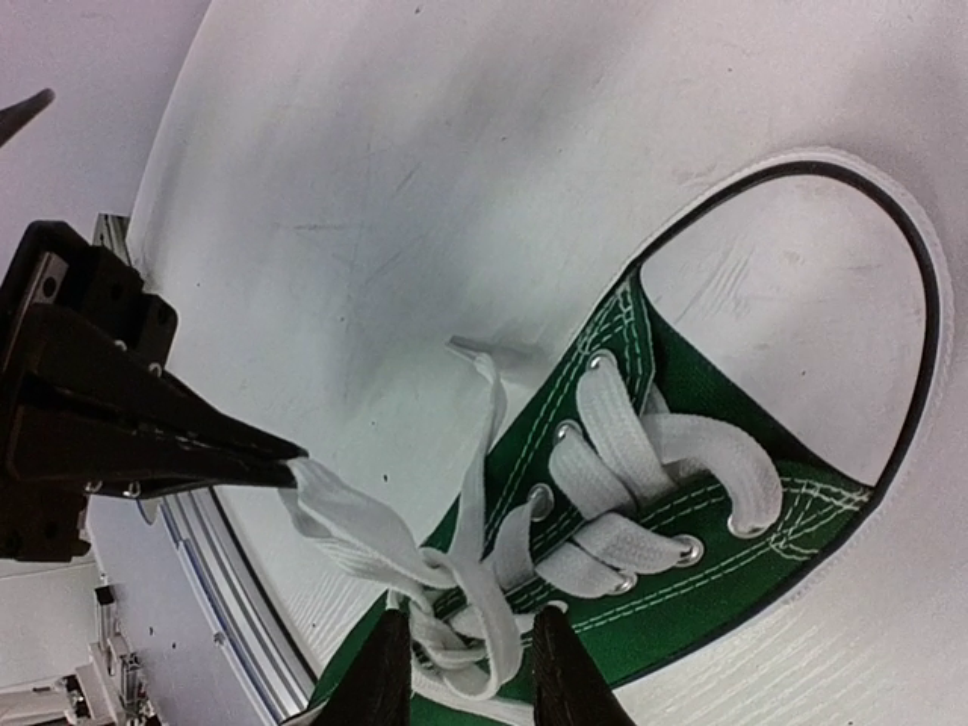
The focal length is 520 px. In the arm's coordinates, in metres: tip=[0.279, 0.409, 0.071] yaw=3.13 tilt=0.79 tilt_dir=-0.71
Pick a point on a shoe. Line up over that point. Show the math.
Shoe: pixel (731, 415)
Where the gripper would land: (528, 596)
Gap right in the picture ~ 0.039 m
Gap up in the picture ~ 0.041 m
Picture right, in the arm's axes = (cos(yaw), sin(yaw)) = (cos(3.13), sin(3.13)) = (-1.000, 0.012)
Picture up, in the arm's axes = (-sin(yaw), cos(yaw)) = (-0.012, -1.000)
Move = gap right * picture right + gap up * picture up = 0.039 * (-1.000, 0.012) + 0.041 * (-0.012, -1.000) = (-0.039, -0.041) m
Target = tip + move = (0.279, 0.409) + (-0.039, -0.041) = (0.240, 0.368) m
Length of the move = sqrt((-0.039)**2 + (-0.041)**2) = 0.057 m
Lined up already (within 0.02 m)? 0.057 >= 0.02, so no
